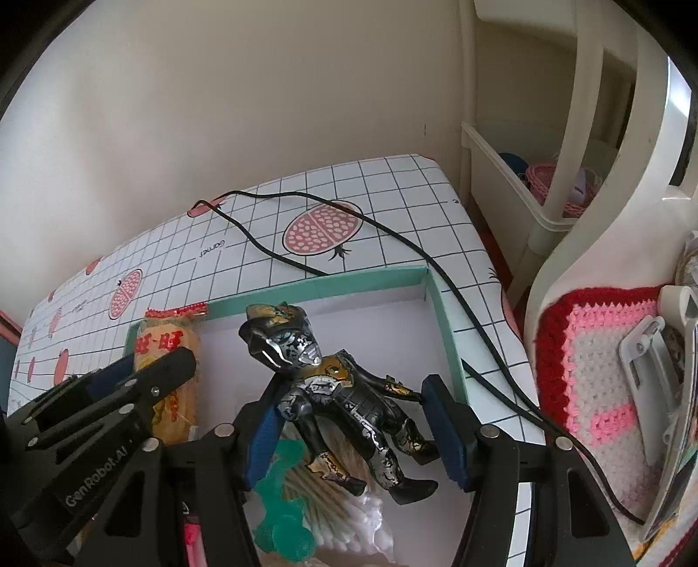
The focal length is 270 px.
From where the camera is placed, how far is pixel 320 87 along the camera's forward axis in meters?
0.248

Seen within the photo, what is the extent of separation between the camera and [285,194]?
0.249 metres

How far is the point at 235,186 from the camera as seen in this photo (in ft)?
1.173

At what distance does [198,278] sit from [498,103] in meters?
0.411

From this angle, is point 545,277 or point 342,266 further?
point 342,266

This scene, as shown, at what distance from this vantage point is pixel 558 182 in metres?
0.141

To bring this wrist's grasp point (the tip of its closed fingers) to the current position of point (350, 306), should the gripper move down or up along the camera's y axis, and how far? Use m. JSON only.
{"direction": "up", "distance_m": 0.037}

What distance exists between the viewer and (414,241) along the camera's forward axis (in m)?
0.196

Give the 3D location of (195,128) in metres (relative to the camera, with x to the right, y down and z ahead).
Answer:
(-0.220, -0.249, 0.263)

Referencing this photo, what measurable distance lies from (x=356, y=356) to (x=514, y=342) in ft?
0.323

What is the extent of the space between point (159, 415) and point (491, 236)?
41.4 cm

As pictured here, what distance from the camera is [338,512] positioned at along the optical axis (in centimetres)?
8.9

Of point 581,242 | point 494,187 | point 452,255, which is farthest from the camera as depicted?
point 494,187

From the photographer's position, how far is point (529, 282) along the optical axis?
230mm

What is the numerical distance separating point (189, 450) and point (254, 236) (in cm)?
20.5

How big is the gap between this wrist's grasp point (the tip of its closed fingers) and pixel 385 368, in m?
0.023

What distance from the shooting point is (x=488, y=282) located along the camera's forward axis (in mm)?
168

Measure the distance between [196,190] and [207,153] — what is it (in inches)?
2.87

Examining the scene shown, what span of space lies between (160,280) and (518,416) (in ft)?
1.095

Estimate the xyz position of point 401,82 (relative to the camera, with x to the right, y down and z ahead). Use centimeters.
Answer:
(5.9, -28.1, 24.3)

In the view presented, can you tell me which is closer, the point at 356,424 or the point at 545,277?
the point at 356,424

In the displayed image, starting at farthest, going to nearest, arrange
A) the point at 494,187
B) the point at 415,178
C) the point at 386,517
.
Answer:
the point at 494,187 > the point at 415,178 > the point at 386,517

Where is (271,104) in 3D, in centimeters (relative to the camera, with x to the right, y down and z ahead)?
(-10.6, -26.0, 26.0)

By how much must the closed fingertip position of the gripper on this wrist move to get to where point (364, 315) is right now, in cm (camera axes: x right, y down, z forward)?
(0.5, -3.2, 3.3)

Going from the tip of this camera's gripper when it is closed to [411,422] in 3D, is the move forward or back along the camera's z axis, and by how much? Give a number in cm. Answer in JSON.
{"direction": "back", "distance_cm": 2.9}

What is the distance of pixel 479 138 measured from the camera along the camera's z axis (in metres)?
0.246

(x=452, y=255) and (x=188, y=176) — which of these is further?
(x=188, y=176)
